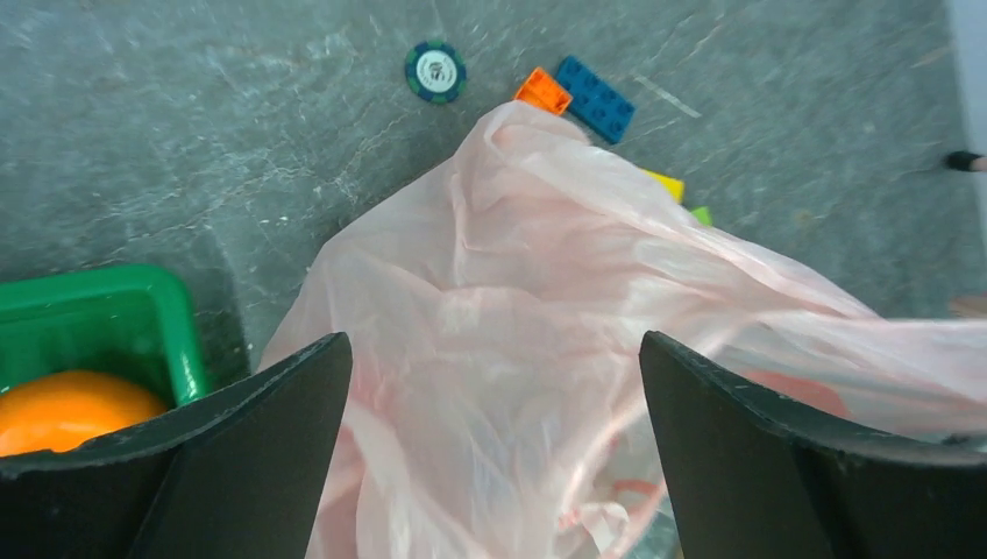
the plastic bag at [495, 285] forward separation from fingertips along the gripper's axis: 81mm.
L/R offset from the gripper to the orange-yellow fruit: Left by 185mm.
gripper lateral delta to the poker chip: Left by 41mm.
gripper tip distance to the blue brick: 261mm.
